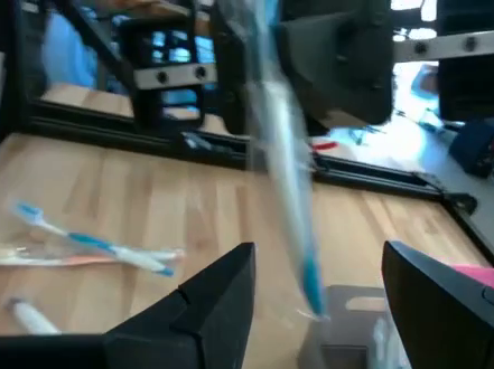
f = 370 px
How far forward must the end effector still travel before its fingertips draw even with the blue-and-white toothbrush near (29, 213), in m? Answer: 0.259
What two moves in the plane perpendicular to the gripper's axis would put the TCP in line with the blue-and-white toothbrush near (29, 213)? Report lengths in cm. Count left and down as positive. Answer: [29.2, 9.4]
